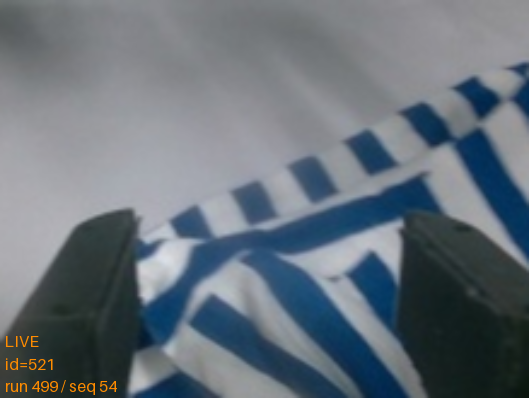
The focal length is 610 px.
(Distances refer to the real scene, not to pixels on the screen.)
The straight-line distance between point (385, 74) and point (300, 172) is 4.9 centimeters.
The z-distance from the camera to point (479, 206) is 15.3 centimeters.
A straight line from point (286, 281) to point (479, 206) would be 5.2 centimeters long.
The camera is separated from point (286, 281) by 14.2 centimeters.
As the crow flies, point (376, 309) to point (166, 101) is 10.1 centimeters.
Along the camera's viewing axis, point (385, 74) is 20.1 centimeters out.
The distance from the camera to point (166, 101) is 20.0 centimeters.
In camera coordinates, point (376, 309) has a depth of 14.0 centimeters.
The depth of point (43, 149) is 19.2 centimeters.
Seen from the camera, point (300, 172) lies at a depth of 17.7 centimeters.
